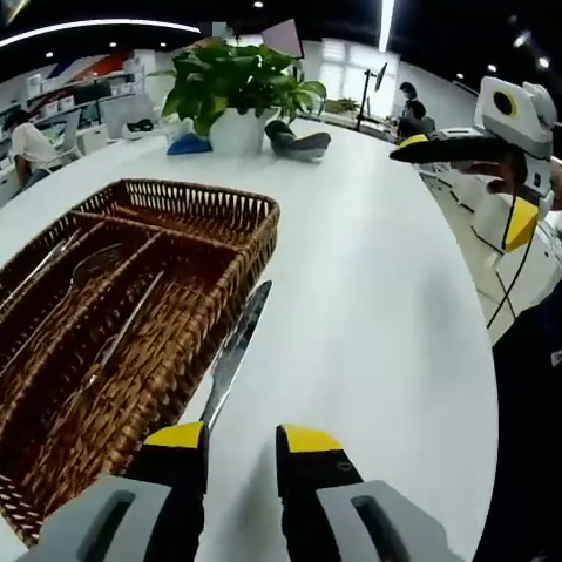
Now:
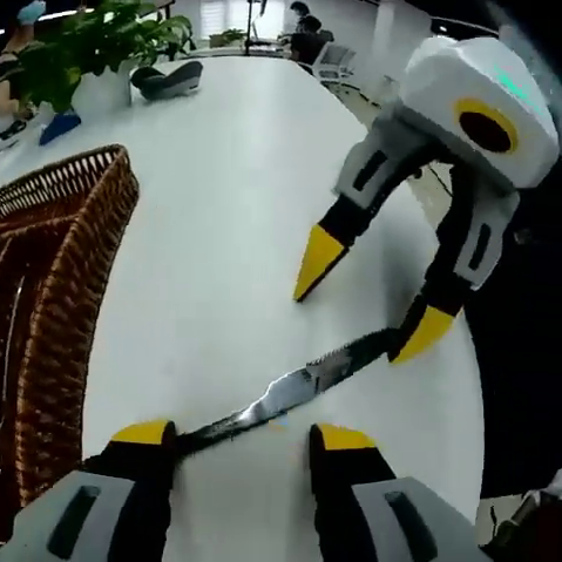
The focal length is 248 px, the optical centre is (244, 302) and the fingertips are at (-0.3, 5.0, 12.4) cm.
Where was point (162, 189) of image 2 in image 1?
[294, 252]
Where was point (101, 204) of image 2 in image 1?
[257, 247]
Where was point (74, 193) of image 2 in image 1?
[214, 220]
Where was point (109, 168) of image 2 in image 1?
[267, 218]
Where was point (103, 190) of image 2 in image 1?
[262, 236]
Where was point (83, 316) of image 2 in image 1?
[220, 332]
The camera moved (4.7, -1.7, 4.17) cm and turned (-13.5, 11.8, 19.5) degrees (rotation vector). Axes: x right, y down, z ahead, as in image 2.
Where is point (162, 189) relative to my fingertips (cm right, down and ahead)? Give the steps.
In image 1: (294, 252)
Lens distortion: too large to triangulate
Depth by eye ~ 20.8 cm
Right of the camera ~ -7.8 cm
Down from the camera ~ -10.7 cm
Offset = (right, down, depth) - fingertips = (-7.8, -10.7, 20.8) - (-0.3, 5.0, 12.4) = (-7.5, -15.7, 8.4) cm
Between the fingers? no
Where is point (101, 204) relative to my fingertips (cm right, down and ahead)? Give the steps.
In image 1: (257, 247)
Lens distortion: too large to triangulate
Depth by eye ~ 14.2 cm
Right of the camera ~ -10.0 cm
Down from the camera ~ -6.8 cm
Offset = (right, down, depth) - fingertips = (-10.0, -6.8, 14.2) - (-0.3, 5.0, 12.4) = (-9.7, -11.8, 1.8) cm
Between the fingers? no
